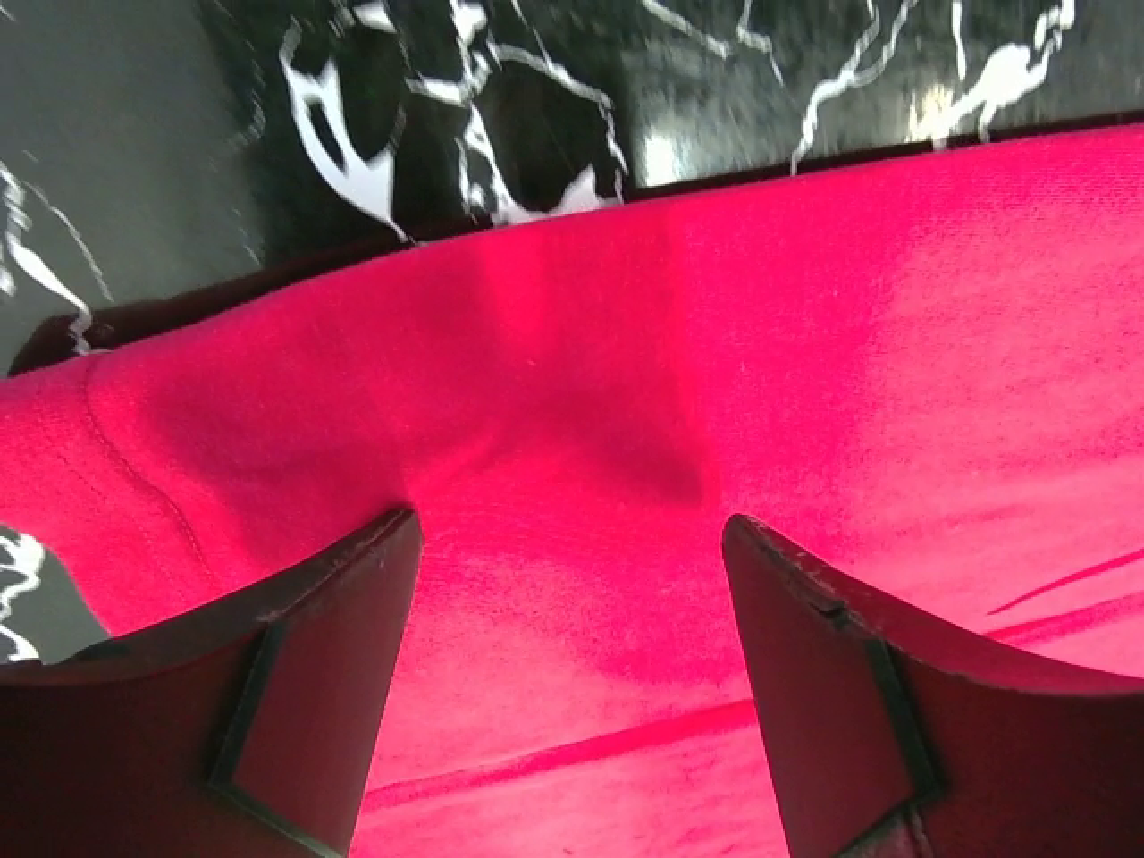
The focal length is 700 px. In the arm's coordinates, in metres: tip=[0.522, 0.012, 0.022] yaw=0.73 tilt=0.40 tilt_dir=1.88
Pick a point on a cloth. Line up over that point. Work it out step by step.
Cloth: at (880, 358)
Spot straight below the gripper: (565, 523)
Error right in the image: about 0.065 m
Error up in the image: about 0.036 m
Image right, in the arm's axes = (cos(yaw), sin(yaw)) = (cos(0.73), sin(0.73)) = (0.745, 0.667)
Image up, in the arm's axes = (-sin(yaw), cos(yaw)) = (-0.667, 0.745)
Move = error right * image right + error up * image up = 0.065 * (0.745, 0.667) + 0.036 * (-0.667, 0.745) = (0.024, 0.070) m
Goal = tip + move = (0.522, 0.012) + (0.024, 0.070) = (0.546, 0.082) m
Distance to move = sqrt(0.024^2 + 0.070^2) = 0.074 m
Lined up before the move (within 0.02 m)? 0.074 >= 0.02, so no
